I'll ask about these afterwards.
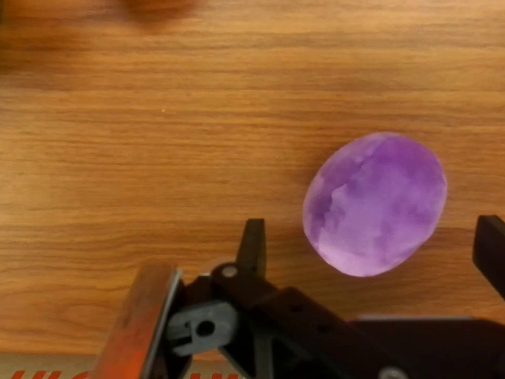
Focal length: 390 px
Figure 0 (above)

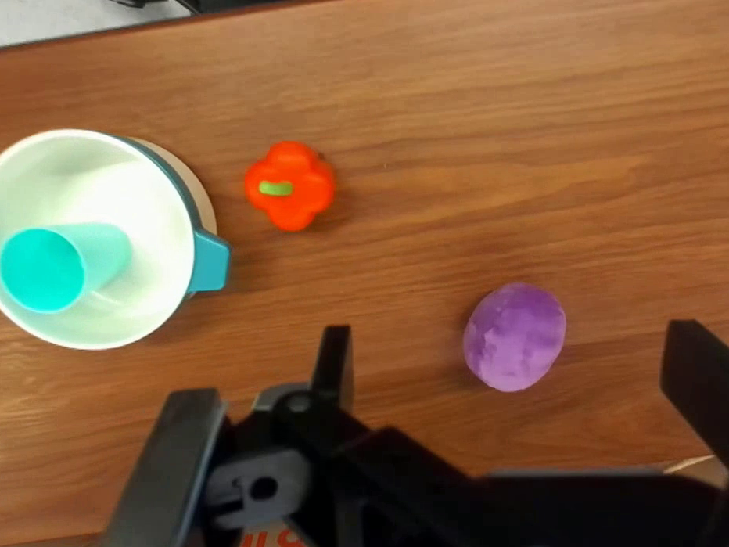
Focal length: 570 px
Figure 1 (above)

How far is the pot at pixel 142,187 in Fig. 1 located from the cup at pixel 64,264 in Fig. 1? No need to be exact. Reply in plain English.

approx 7 cm

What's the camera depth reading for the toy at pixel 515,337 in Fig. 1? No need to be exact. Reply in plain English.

Roughly 35 cm.

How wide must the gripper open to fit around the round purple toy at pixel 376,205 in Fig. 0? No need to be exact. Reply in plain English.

About 7 cm, judging by the image.

